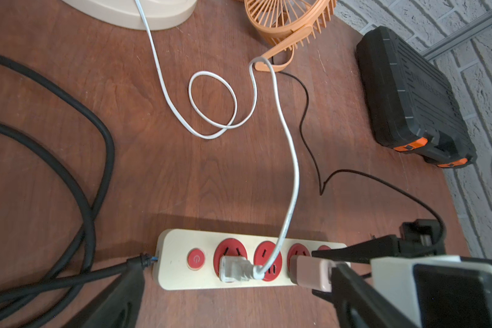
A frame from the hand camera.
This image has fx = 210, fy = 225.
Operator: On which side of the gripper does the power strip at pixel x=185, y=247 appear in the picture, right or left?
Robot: left
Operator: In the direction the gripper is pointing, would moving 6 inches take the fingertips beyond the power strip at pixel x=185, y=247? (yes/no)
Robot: yes
